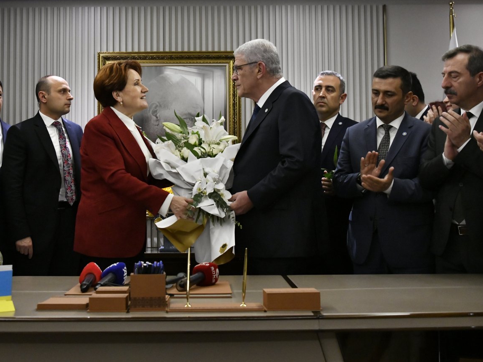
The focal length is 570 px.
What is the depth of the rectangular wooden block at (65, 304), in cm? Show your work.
Edges: (37, 304), (88, 304)
Actual size parallel to the image plane ~ 17.7 cm
Apparent size = 88 - 37 = 51 px
Distance from the camera = focal length * actual size / apparent size = 570 * 17.7 / 51 = 197.8 cm
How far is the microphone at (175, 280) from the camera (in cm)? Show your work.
Edges: (165, 284), (185, 274)
Actual size parallel to the image plane ~ 9.4 cm
Apparent size = sqrt((185 - 165)**2 + (284 - 274)**2) = 22 px
Distance from the camera = focal length * actual size / apparent size = 570 * 9.4 / 22 = 243.5 cm
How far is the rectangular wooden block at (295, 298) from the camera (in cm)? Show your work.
Edges: (263, 299), (320, 299)
Actual size parallel to the image plane ~ 19.4 cm
Apparent size = 320 - 263 = 57 px
Distance from the camera = focal length * actual size / apparent size = 570 * 19.4 / 57 = 194.0 cm
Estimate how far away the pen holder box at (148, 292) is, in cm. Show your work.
Edges: (148, 274), (148, 311)
Actual size parallel to the image plane ~ 12.7 cm
Apparent size = 311 - 274 = 37 px
Distance from the camera = focal length * actual size / apparent size = 570 * 12.7 / 37 = 195.6 cm
